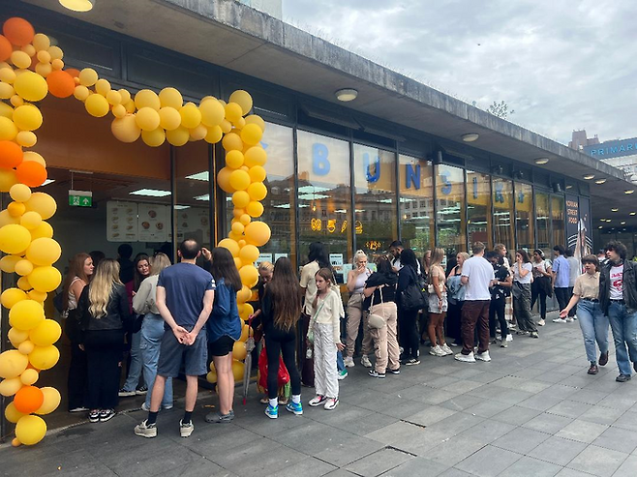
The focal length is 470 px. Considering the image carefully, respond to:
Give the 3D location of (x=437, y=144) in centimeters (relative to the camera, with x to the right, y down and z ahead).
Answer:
(242, -192, 956)

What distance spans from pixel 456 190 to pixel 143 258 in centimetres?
691

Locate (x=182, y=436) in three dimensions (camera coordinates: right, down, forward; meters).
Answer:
(-1.24, 1.81, 4.29)

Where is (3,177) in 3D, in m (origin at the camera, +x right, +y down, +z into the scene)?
(-2.62, -0.51, 3.89)

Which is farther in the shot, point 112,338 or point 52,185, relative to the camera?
point 52,185

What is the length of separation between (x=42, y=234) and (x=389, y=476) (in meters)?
3.44

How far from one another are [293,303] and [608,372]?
458 centimetres

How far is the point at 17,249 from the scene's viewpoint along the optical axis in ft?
12.4

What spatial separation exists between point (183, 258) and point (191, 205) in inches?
108

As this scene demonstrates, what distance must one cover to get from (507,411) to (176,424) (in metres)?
3.39

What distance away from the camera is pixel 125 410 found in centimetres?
510

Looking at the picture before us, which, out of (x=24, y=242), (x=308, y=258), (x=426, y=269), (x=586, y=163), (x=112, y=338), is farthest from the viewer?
(x=586, y=163)

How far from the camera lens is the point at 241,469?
3.61m

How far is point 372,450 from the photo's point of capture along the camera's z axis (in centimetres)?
395

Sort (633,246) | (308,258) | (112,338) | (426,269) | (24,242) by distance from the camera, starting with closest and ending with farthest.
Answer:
(24,242) → (112,338) → (308,258) → (426,269) → (633,246)

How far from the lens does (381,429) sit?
4438mm

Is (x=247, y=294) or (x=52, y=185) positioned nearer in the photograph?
(x=247, y=294)

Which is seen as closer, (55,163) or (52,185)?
(55,163)

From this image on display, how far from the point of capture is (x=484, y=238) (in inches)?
437

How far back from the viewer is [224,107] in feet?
17.0

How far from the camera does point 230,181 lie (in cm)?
543

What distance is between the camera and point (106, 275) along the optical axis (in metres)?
4.84

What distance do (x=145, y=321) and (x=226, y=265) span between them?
114 cm
